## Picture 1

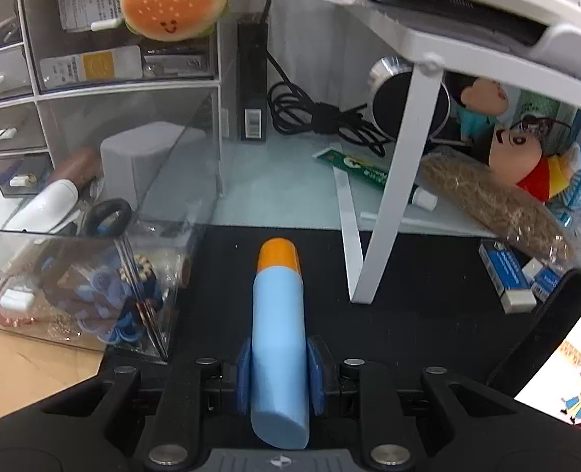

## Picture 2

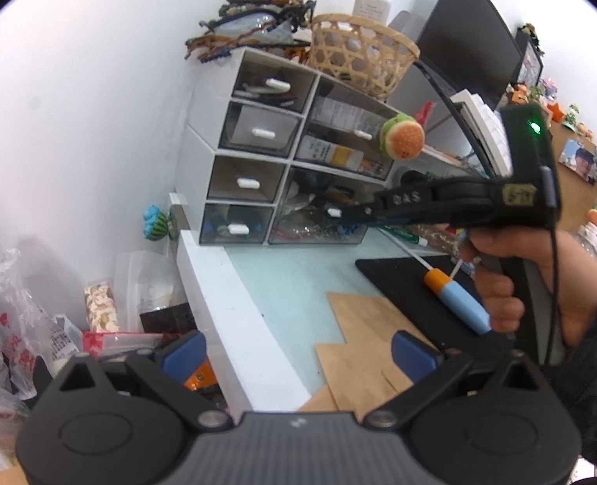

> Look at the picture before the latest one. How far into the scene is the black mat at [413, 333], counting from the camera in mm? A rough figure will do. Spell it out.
Two hundred four millimetres.
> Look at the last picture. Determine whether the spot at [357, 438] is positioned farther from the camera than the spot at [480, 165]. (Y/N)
N.
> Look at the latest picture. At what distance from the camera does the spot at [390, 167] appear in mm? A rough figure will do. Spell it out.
Three hundred forty-eight millimetres.
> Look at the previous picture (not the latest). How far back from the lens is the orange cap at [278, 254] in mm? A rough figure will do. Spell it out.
One hundred seventy-nine millimetres.
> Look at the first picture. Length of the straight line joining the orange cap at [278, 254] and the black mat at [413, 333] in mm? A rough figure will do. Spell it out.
Ninety-four millimetres.
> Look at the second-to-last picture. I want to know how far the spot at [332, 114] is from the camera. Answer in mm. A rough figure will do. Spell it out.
Three hundred fifty-six millimetres.
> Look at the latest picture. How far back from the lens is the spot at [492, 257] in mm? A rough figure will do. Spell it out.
One hundred eighty millimetres.
